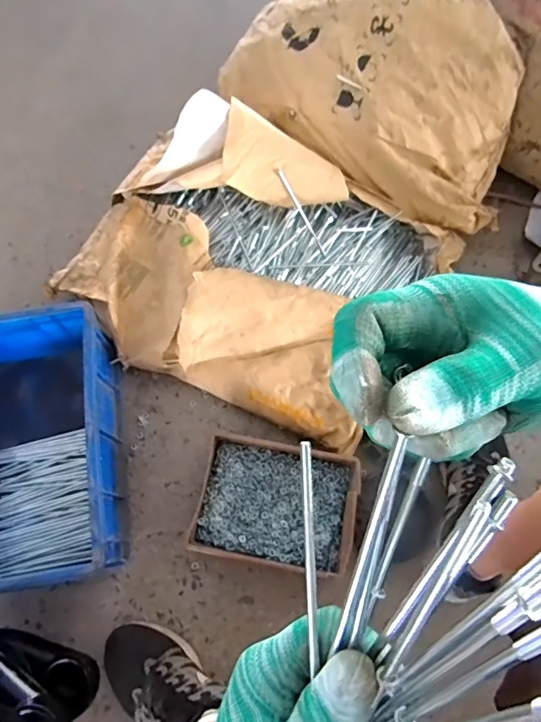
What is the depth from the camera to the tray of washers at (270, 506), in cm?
75.4
